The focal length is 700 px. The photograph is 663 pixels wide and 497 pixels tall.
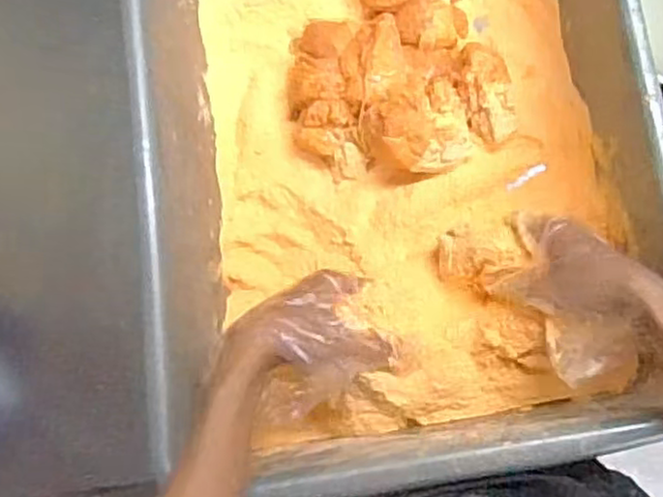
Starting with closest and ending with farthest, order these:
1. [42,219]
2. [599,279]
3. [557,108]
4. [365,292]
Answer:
[599,279], [365,292], [557,108], [42,219]

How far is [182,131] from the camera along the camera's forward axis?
2.145 feet

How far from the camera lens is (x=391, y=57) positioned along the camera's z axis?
70.4cm

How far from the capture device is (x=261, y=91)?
0.757 metres

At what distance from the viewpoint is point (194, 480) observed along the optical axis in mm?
462

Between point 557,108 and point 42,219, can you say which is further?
point 42,219

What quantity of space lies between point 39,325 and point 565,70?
64.8 centimetres

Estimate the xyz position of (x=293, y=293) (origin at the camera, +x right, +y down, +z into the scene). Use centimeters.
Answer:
(-2.6, 3.4, 56.6)

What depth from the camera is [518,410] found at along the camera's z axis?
60.4 cm

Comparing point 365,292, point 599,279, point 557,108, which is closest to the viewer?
point 599,279

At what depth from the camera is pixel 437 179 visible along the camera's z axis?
0.705 metres

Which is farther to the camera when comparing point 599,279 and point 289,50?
point 289,50

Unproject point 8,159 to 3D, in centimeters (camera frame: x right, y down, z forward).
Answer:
(-38.6, -11.2, 90.8)

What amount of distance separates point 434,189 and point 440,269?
97mm

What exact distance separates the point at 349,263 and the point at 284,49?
25.0 centimetres

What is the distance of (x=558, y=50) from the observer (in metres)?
0.707

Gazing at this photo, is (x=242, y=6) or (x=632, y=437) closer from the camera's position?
(x=632, y=437)

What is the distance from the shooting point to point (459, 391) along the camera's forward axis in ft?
1.953

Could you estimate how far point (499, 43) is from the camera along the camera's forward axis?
73.9cm

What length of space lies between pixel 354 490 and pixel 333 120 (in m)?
0.362

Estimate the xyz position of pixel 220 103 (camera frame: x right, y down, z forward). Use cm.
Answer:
(-11.2, -15.4, 75.0)

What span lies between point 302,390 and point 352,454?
0.066m

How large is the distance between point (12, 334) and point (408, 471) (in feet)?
1.670
